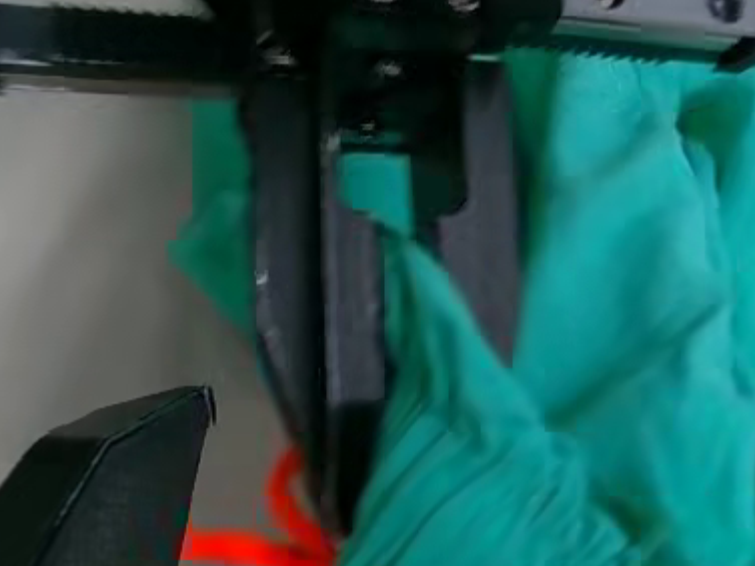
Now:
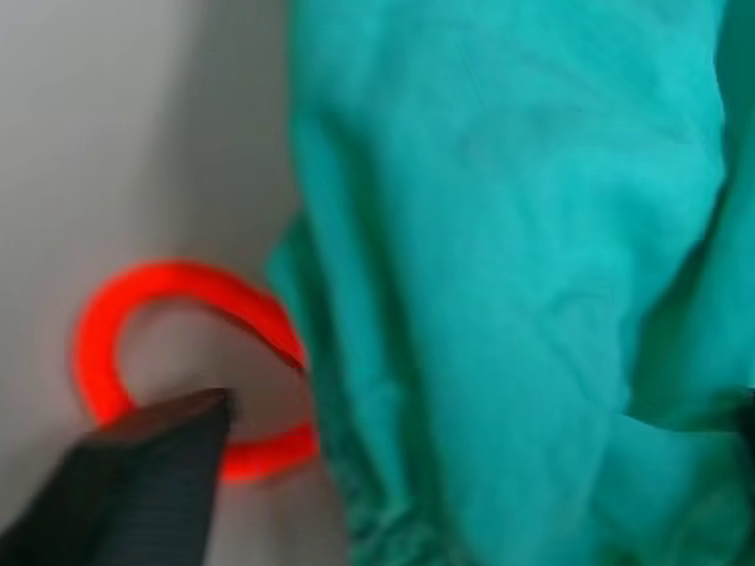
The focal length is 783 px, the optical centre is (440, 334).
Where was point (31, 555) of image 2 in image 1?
on the gripper
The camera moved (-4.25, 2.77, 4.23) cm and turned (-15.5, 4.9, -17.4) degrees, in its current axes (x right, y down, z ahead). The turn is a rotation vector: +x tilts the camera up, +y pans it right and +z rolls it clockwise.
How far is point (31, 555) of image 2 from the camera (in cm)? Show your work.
Same point in image 1: it moves with the camera, so can't triangulate
Depth ≈ 6.3 cm
